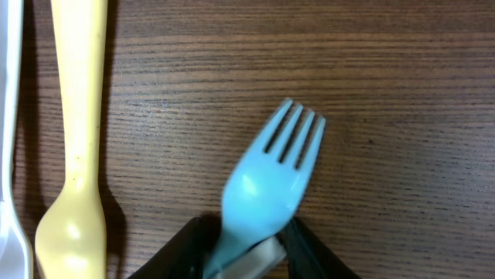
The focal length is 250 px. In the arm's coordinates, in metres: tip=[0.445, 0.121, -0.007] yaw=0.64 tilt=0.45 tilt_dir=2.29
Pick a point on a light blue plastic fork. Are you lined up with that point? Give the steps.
Light blue plastic fork: pixel (271, 174)
Where the gripper would land: (245, 229)
Gap right in the picture: about 0.010 m
Gap up in the picture: about 0.021 m
Picture right, in the arm's axes = (cos(yaw), sin(yaw)) = (cos(0.64), sin(0.64)) = (0.802, 0.597)
Picture up, in the arm's axes = (-sin(yaw), cos(yaw)) = (-0.597, 0.802)
Move = gap right * picture right + gap up * picture up = 0.010 * (0.802, 0.597) + 0.021 * (-0.597, 0.802) = (-0.005, 0.023) m
Goal = tip + move = (0.445, 0.121) + (-0.005, 0.023) = (0.440, 0.144) m
Length of the move = sqrt((-0.005)^2 + 0.023^2) = 0.024 m
Lined up (within 0.02 m)? 0.024 >= 0.02, so no
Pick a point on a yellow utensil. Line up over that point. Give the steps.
Yellow utensil: pixel (78, 116)
Where the gripper would land: (245, 229)
Gap right in the picture: about -0.066 m
Gap up in the picture: about 0.043 m
Picture right, in the arm's axes = (cos(yaw), sin(yaw)) = (cos(0.64), sin(0.64)) = (0.802, 0.597)
Picture up, in the arm's axes = (-sin(yaw), cos(yaw)) = (-0.597, 0.802)
Move = gap right * picture right + gap up * picture up = -0.066 * (0.802, 0.597) + 0.043 * (-0.597, 0.802) = (-0.079, -0.005) m
Goal = tip + move = (0.445, 0.121) + (-0.079, -0.005) = (0.366, 0.116) m
Length of the move = sqrt((-0.079)^2 + (-0.005)^2) = 0.079 m
Lined up before moving (within 0.02 m)? 0.079 >= 0.02, so no
